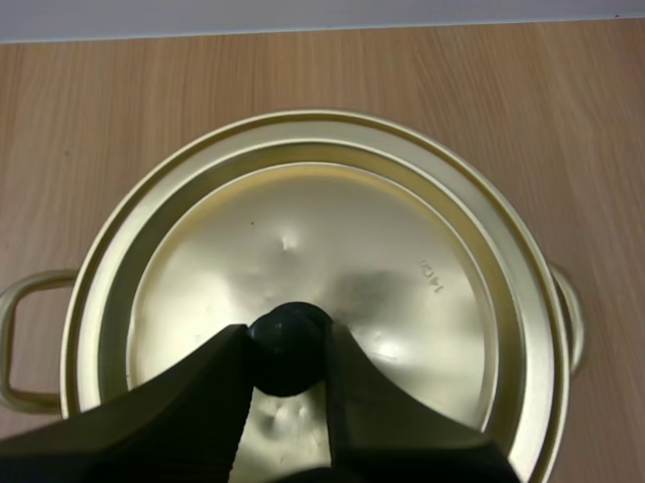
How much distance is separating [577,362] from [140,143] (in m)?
0.294

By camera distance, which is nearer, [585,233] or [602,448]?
[602,448]

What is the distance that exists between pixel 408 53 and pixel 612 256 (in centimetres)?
18.7

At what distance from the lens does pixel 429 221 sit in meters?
0.160

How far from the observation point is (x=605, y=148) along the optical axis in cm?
25.6

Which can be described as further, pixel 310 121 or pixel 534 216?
pixel 534 216

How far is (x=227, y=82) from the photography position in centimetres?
26.5

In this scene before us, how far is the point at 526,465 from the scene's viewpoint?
0.134 meters

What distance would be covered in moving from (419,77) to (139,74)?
192 mm

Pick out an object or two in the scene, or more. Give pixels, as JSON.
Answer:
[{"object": "gold lid", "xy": [303, 231]}]

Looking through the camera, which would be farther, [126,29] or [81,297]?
[126,29]

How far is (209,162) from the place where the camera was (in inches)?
6.61

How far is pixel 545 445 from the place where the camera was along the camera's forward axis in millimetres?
136

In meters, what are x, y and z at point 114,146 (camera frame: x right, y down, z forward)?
(-0.140, -0.062, 0.253)

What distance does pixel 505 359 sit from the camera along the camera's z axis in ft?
0.480

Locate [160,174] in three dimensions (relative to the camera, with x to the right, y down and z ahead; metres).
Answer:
(-0.073, -0.029, 0.170)

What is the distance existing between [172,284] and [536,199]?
218 mm

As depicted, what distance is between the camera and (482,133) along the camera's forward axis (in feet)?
0.846
